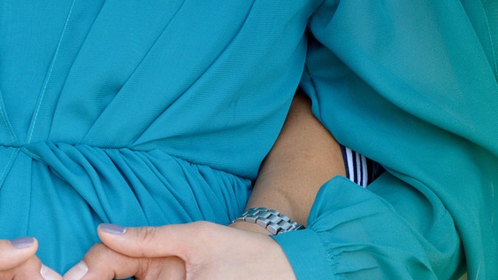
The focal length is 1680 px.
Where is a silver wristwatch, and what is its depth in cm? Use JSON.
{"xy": [269, 220], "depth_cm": 87.2}
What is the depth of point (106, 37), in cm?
86.0
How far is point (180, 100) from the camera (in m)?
0.869
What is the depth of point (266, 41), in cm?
88.7
